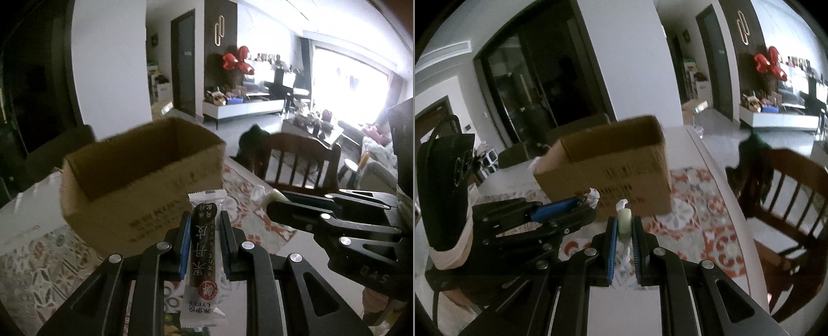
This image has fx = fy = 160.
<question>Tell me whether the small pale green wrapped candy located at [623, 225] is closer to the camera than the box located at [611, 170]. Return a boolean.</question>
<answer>true</answer>
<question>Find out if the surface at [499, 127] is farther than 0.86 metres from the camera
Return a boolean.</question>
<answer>true</answer>
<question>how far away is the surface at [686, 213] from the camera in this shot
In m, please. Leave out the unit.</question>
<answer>0.286</answer>
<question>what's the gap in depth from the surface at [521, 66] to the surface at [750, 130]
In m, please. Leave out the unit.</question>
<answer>0.453</answer>
